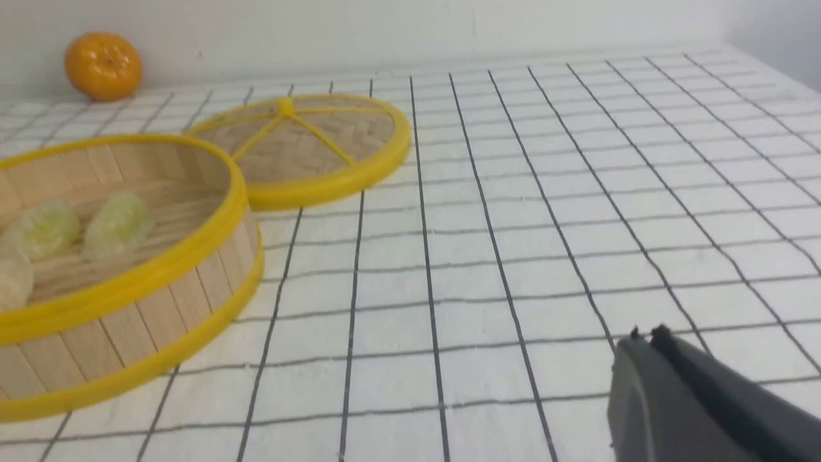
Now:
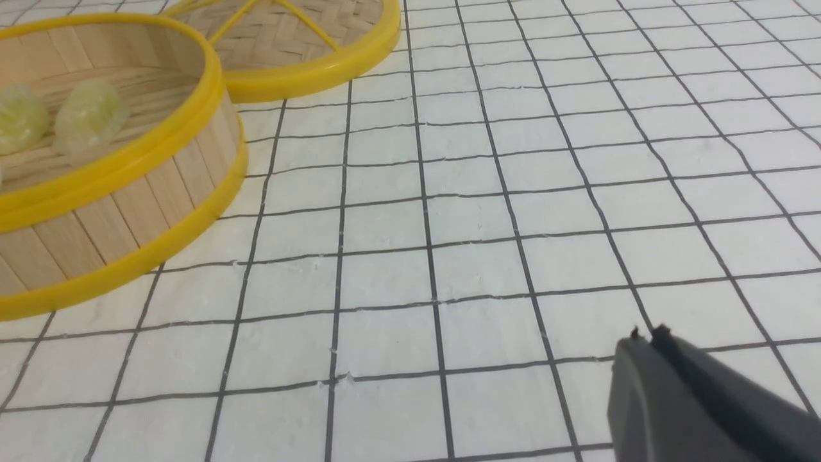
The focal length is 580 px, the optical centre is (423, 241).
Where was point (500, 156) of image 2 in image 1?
[504, 263]
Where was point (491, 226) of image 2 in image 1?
[496, 331]
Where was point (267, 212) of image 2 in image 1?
[280, 315]
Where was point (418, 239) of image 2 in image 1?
[425, 342]
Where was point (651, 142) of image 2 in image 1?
[648, 252]
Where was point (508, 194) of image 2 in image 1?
[512, 299]
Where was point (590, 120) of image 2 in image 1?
[588, 230]
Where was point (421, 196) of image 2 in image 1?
[428, 301]
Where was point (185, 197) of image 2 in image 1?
[204, 302]
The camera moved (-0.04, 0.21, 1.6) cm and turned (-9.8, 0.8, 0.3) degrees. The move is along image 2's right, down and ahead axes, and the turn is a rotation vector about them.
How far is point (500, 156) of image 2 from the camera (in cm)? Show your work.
Match in image 1: (504, 263)
Lens distortion: small
With the camera's turn undone = (504, 263) rotated by (9.8, -0.8, -0.3) degrees = (496, 163)
Shift in y = 163 - 156 = 7 px, too small to triangulate
Depth: about 37.0 cm
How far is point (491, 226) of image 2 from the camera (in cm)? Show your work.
Match in image 1: (496, 331)
Lens distortion: small
With the camera's turn undone = (496, 331) rotated by (9.8, -0.8, -0.3) degrees = (487, 231)
Shift in y = 231 - 226 = 5 px, too small to triangulate
Depth: about 32.1 cm
